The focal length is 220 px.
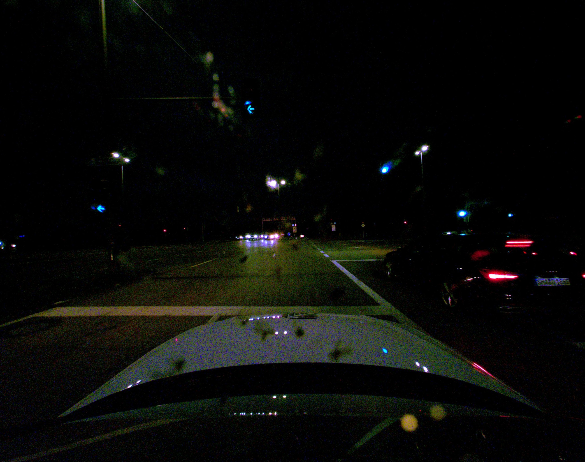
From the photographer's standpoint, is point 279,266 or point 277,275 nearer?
point 277,275

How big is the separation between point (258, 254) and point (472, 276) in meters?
13.9

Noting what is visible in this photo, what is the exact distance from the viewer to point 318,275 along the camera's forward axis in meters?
7.78

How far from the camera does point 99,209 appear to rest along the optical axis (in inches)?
282

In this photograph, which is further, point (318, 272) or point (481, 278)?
point (318, 272)

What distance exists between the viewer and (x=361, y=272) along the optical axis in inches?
320

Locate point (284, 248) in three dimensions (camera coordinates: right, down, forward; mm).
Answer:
(-1255, 1871, 22462)

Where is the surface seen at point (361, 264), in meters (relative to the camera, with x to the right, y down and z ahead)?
(3.03, 1.59, 10.20)

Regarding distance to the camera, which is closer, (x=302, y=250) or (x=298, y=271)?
(x=298, y=271)

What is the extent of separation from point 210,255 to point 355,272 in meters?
12.1

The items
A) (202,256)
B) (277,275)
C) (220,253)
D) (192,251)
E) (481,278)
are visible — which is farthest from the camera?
(192,251)

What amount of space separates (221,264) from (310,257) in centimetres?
512

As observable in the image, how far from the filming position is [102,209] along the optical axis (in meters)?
7.23

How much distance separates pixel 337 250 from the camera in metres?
18.3

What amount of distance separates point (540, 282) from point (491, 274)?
55cm

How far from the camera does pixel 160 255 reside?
17031mm

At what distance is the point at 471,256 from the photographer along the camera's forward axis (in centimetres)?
380

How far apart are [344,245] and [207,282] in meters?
18.8

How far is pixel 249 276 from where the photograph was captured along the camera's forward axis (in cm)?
792

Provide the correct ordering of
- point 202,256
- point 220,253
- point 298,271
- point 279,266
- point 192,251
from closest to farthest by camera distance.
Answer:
1. point 298,271
2. point 279,266
3. point 202,256
4. point 220,253
5. point 192,251

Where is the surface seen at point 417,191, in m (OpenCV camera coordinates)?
(30.18, -9.49, 54.51)

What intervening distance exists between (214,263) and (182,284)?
188 inches

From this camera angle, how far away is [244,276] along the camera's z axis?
7.86 metres
